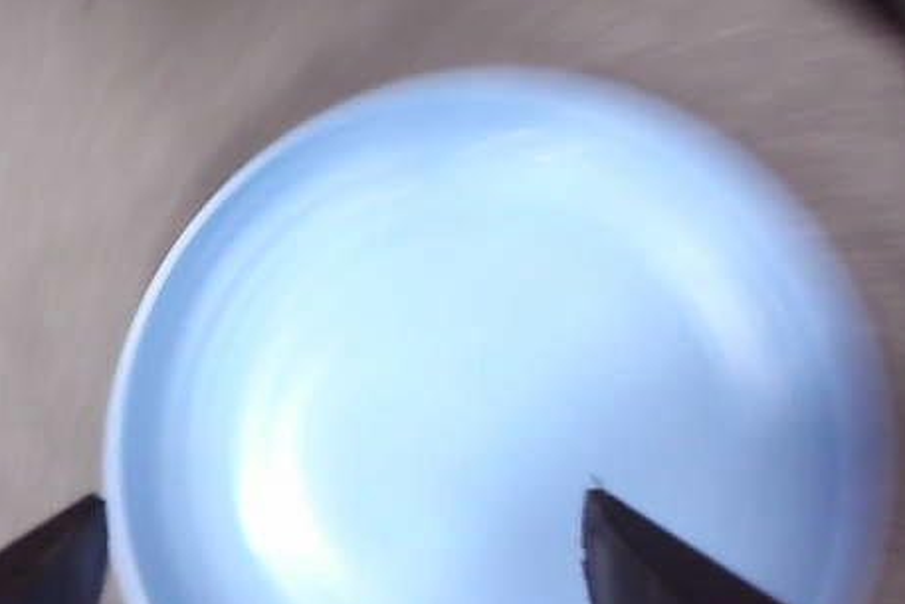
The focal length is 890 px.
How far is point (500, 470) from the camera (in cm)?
24.9
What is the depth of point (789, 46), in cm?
27.1
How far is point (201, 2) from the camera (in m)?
0.293
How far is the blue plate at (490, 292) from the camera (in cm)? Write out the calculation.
Actual size ~ 21.4 cm
Edges: (107, 428), (884, 428)
Apparent size = 884 - 107 = 777 px
Depth = focal length * actual size / apparent size = 890 * 21.4 / 777 = 24.5 cm
